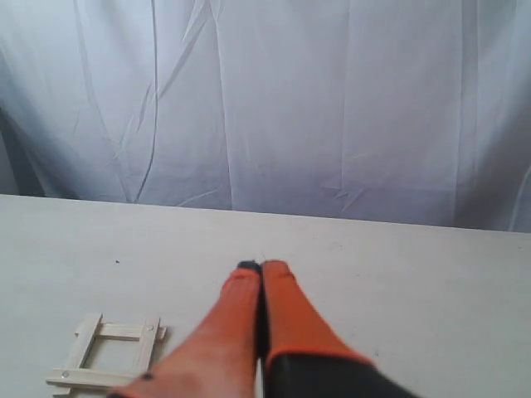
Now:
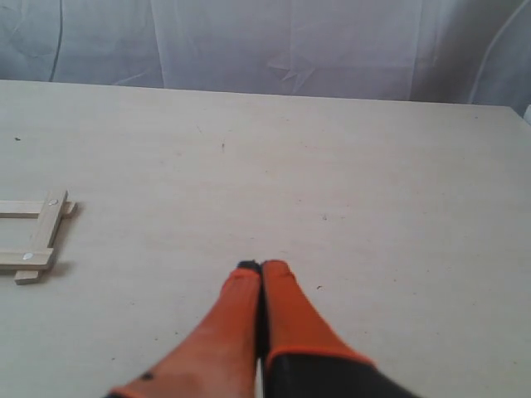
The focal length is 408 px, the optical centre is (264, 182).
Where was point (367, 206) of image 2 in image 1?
[413, 341]
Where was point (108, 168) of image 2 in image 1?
[190, 293]
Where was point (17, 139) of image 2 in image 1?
[116, 262]
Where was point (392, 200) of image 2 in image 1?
[436, 335]
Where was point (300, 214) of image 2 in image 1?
[353, 347]
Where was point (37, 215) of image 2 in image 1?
[138, 340]
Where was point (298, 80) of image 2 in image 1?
[349, 199]
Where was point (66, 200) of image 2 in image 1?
[159, 325]
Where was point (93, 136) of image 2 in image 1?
[177, 259]
